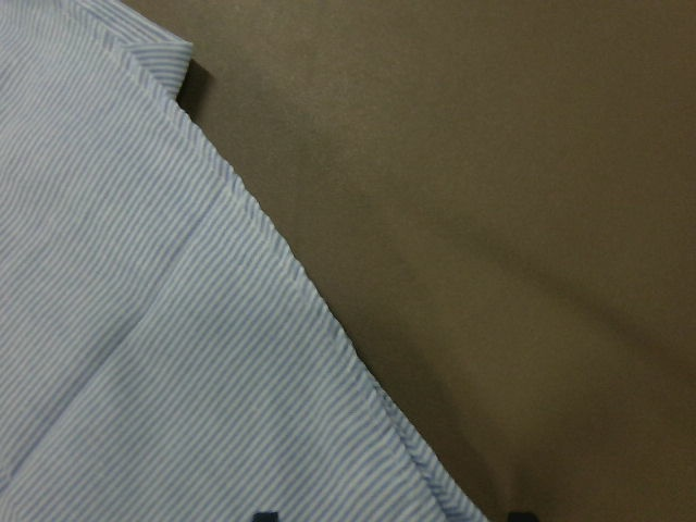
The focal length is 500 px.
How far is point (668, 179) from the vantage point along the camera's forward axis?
155 mm

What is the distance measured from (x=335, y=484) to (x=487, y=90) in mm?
135

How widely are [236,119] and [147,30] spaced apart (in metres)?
0.052

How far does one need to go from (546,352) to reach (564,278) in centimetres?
2.4

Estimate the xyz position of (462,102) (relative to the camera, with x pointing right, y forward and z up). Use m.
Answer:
(0.038, 0.171, 0.053)

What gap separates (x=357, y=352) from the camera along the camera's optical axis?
164 millimetres

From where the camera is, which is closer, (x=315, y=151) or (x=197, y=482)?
(x=197, y=482)

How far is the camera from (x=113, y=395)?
166 millimetres

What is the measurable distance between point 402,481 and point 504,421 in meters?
0.036

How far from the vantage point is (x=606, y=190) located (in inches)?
6.20

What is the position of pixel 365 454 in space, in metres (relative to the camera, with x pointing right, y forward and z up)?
(0.005, 0.147, -0.057)

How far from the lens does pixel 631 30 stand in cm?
16.5

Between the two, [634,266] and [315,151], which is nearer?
[634,266]

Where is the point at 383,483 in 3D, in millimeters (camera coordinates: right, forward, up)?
(10, 143, -64)

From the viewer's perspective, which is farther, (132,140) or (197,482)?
(132,140)

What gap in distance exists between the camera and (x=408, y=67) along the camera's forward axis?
17.6cm

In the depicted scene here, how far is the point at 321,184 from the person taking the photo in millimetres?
176

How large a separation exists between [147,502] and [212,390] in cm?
4.0

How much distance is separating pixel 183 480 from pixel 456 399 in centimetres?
8.9

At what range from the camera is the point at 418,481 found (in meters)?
0.141

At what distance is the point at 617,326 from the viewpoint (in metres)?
0.151
